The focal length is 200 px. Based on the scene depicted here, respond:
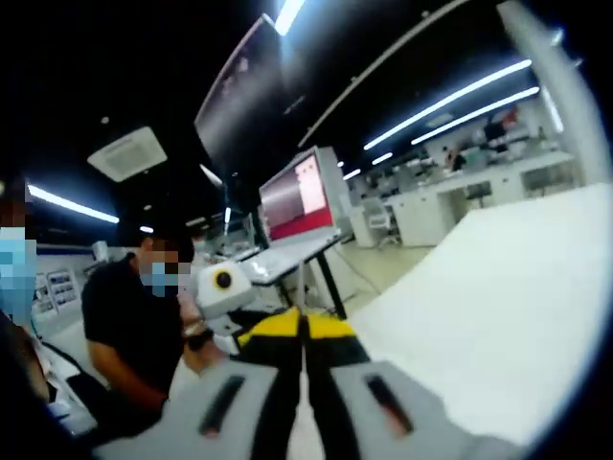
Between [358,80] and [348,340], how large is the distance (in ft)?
10.785

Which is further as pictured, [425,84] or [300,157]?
[425,84]

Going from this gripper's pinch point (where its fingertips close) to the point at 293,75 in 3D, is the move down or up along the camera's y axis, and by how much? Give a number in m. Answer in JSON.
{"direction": "up", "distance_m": 0.443}

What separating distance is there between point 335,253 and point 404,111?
12.224 ft

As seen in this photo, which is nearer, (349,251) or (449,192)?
(449,192)

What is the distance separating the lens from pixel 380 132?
418.6 cm

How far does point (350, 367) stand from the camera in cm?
5.9

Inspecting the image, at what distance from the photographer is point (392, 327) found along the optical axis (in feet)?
1.068

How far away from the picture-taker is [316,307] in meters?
2.022

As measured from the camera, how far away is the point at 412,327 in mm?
296

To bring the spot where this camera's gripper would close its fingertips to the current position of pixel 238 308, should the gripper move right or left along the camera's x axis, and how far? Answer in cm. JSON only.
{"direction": "left", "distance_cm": 9.6}

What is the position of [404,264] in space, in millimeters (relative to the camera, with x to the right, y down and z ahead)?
(1291, 488, 2343)

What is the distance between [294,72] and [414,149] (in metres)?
4.688

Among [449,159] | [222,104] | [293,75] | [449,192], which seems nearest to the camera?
[293,75]

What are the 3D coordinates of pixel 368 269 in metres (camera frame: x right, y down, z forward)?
(0.902, 0.604, 2.718)

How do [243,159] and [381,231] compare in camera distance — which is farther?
[381,231]

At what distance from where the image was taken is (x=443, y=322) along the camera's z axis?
0.260 metres

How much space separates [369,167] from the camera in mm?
4893

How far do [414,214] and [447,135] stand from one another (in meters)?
2.637

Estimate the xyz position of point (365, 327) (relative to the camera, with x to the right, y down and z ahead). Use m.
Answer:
(0.125, 0.207, 0.366)

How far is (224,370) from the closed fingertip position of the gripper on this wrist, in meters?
0.083

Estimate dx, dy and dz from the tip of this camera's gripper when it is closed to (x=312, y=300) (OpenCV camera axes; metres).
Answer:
(0.072, 0.729, 1.928)

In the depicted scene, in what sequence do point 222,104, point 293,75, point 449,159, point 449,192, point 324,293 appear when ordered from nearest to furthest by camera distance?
point 293,75
point 222,104
point 324,293
point 449,192
point 449,159

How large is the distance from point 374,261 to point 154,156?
3.641m

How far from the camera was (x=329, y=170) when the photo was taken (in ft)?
15.382

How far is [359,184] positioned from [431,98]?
285.4cm

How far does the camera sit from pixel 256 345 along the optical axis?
0.078 metres
